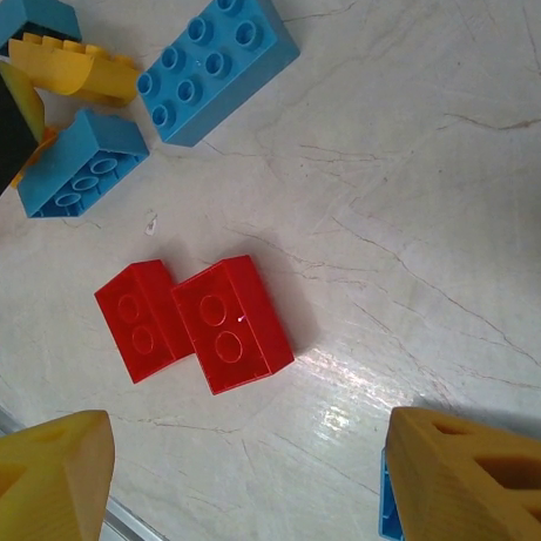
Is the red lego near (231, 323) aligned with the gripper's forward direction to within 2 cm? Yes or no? No.
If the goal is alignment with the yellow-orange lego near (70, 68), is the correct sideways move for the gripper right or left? Left.
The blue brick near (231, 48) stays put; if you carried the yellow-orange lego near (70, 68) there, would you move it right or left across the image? Right.
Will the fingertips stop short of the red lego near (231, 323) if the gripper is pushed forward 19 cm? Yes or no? No.
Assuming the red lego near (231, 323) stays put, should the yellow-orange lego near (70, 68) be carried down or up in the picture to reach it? Down.
